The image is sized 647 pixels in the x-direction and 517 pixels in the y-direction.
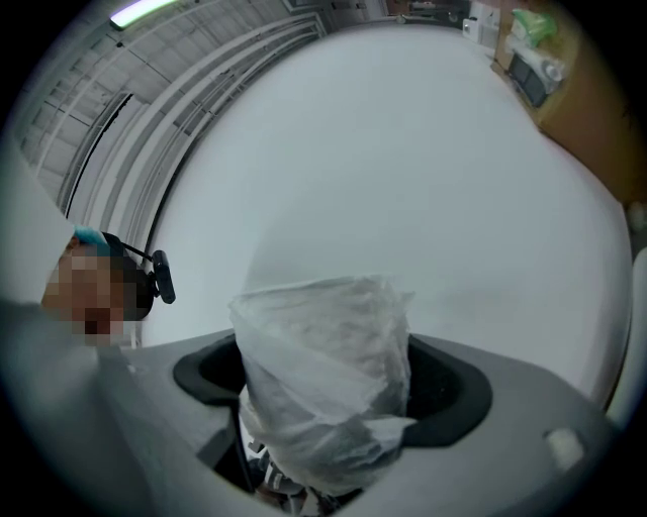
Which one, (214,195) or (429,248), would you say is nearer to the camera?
(429,248)

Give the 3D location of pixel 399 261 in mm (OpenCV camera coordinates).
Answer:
(119, 5, 229)

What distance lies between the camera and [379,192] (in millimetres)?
264

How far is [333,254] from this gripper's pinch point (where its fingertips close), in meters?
0.174

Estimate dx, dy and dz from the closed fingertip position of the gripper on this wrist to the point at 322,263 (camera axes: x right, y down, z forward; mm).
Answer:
(3, -44, 166)

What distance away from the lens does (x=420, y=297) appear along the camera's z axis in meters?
0.208

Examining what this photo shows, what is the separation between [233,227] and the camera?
38.7cm

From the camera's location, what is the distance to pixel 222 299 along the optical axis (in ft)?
1.132

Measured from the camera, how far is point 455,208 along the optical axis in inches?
8.32

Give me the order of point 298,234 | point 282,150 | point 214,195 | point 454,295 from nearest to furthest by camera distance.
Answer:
1. point 454,295
2. point 298,234
3. point 282,150
4. point 214,195

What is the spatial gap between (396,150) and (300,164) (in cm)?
23.0

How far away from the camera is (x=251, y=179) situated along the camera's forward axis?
0.410 metres

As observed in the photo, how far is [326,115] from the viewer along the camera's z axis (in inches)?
14.71

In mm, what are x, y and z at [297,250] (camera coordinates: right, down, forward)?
(-54, -14, 297)

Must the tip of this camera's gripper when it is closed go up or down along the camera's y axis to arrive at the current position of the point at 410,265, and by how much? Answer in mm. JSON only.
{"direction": "up", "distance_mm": 42}

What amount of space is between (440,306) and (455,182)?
0.228 metres

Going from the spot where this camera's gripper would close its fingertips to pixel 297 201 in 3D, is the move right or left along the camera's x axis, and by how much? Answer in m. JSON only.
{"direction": "left", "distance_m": 0.053}

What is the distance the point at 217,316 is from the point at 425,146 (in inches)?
25.20

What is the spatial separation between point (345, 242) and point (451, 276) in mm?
184

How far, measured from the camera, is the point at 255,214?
0.364 metres

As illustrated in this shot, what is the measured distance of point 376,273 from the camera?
238 mm

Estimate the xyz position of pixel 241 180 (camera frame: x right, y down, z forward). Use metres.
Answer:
(-0.274, -0.255, 0.431)

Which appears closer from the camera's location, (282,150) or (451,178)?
(451,178)

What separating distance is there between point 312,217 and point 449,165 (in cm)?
30.0

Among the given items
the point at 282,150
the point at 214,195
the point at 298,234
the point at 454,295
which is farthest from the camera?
the point at 214,195

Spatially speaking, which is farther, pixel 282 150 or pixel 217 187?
pixel 217 187

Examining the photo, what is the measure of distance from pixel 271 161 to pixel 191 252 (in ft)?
1.436
